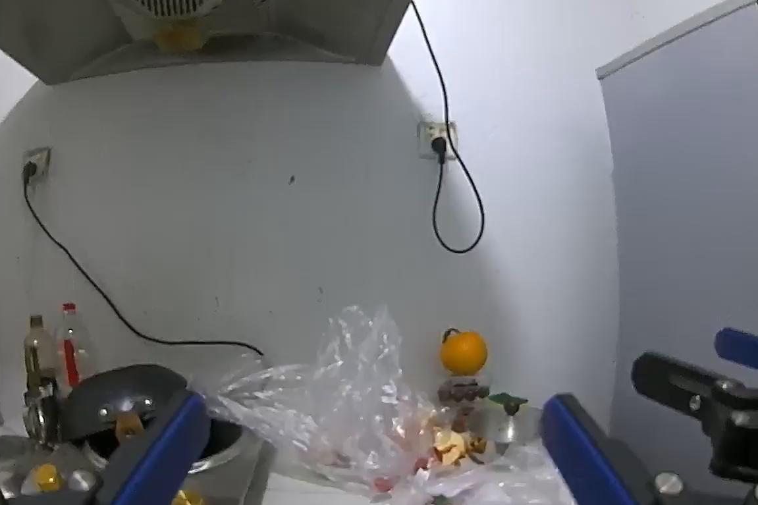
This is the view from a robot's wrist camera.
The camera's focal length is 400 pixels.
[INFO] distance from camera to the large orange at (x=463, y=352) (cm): 78.3
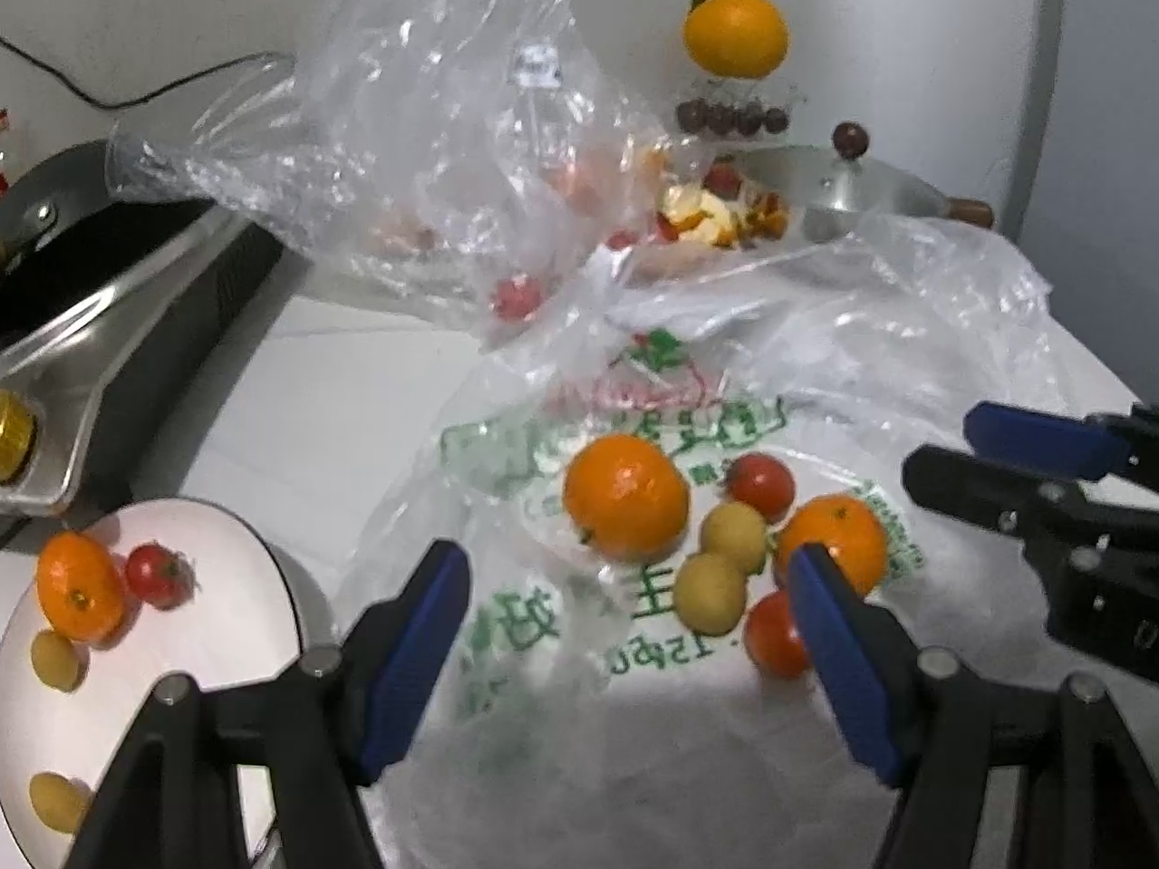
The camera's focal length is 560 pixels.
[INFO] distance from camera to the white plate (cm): 15.6
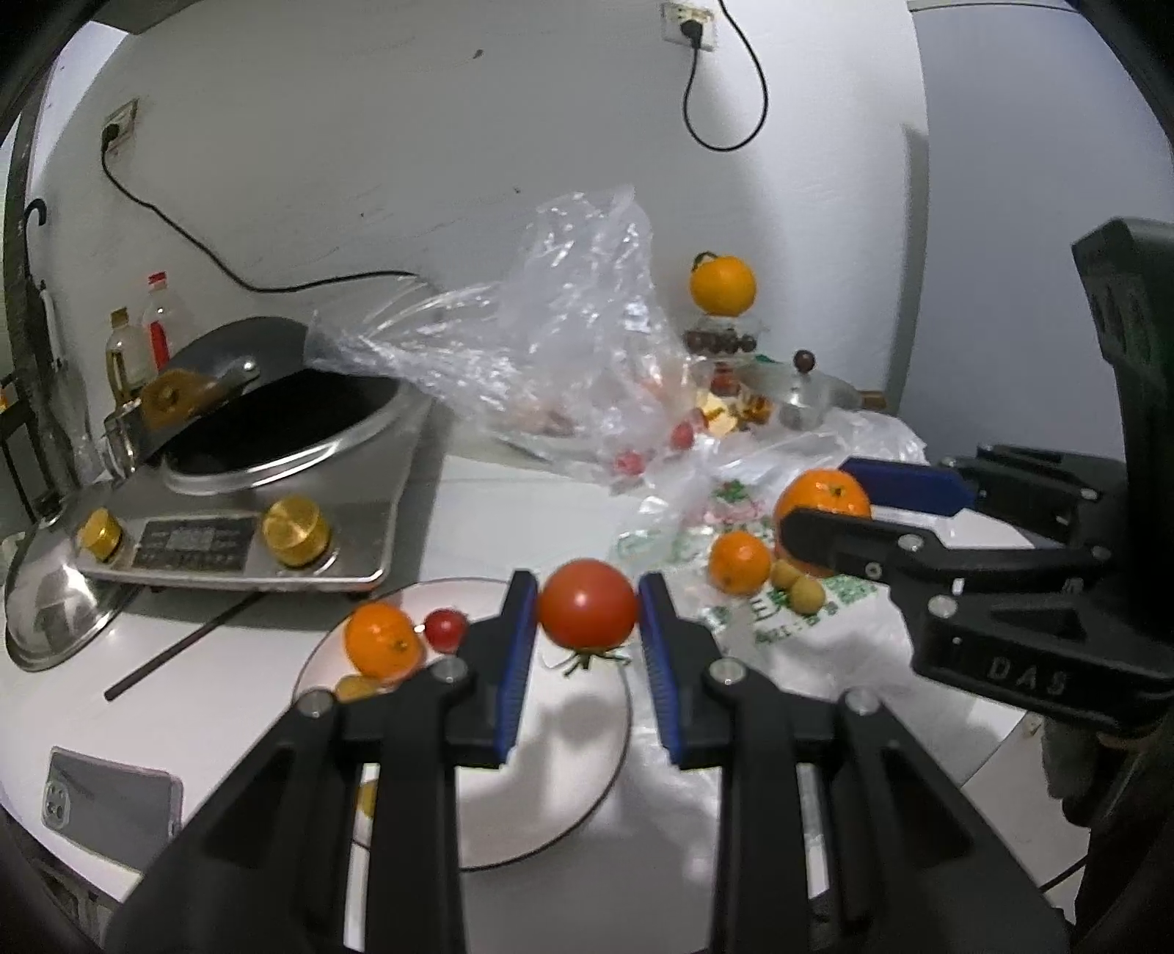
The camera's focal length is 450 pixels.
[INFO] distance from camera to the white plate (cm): 18.6
